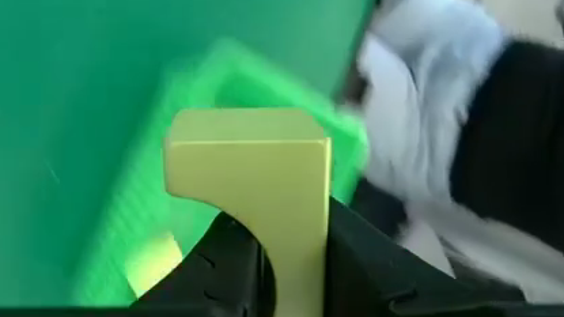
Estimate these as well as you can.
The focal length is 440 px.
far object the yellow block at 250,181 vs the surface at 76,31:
The surface at 76,31
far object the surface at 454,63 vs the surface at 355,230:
The surface at 454,63
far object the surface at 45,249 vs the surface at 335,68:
The surface at 335,68
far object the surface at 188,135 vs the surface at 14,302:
The surface at 14,302
